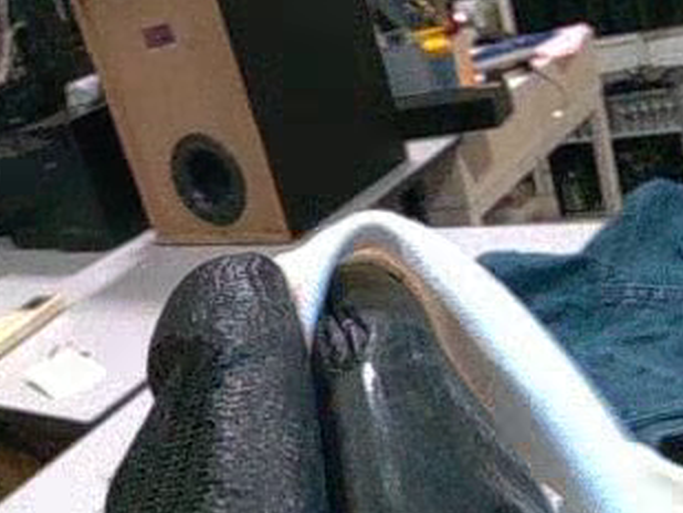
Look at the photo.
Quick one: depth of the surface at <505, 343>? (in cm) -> 10.1
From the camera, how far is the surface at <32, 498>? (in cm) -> 64.3
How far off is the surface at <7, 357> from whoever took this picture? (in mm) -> 894
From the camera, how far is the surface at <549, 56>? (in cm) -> 146.7
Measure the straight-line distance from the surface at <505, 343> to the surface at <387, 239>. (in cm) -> 1.7
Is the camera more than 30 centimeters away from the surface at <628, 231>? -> yes
